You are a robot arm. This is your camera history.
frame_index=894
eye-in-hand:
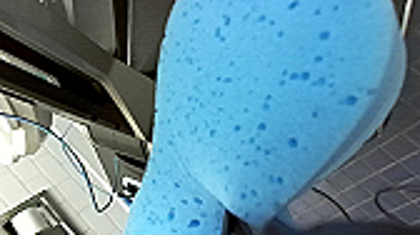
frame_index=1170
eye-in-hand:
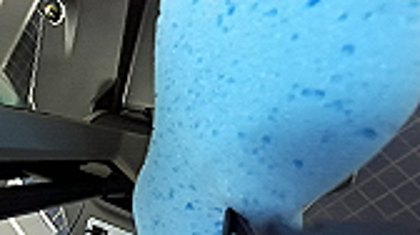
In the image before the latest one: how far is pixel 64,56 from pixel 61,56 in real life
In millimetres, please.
From pixel 61,56 to pixel 64,56 it is 2 millimeters.

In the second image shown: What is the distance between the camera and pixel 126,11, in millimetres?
The distance between the camera and pixel 126,11 comes out to 411 millimeters.

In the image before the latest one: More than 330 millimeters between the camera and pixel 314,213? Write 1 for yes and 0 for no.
1

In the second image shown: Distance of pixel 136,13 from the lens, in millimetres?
The distance between the camera and pixel 136,13 comes out to 431 millimeters.

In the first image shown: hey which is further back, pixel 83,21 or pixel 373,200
Of the pair pixel 83,21 and pixel 373,200, the one farther out is pixel 373,200.

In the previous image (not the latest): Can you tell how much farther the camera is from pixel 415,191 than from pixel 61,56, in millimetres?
The offset in depth of pixel 415,191 relative to pixel 61,56 is 339 millimeters.

